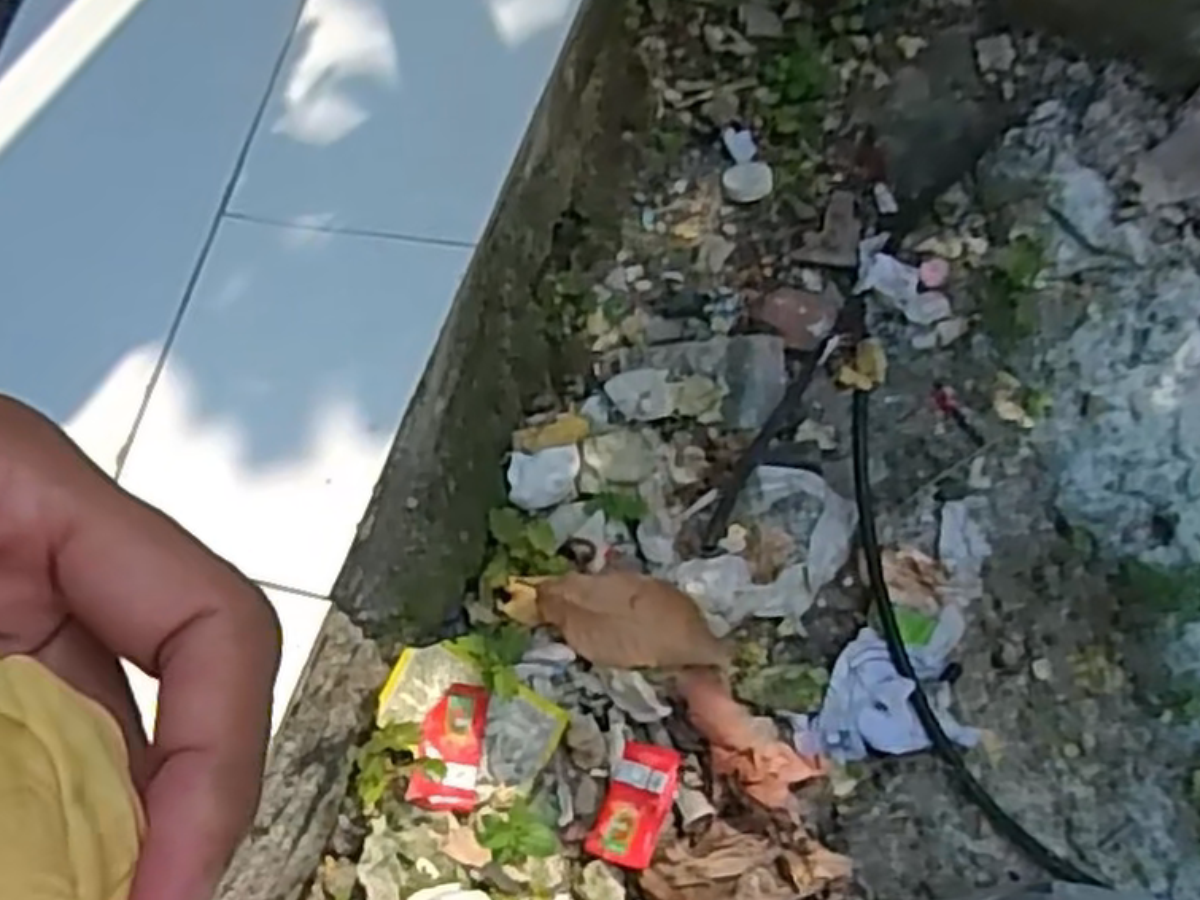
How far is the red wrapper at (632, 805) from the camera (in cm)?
58.0
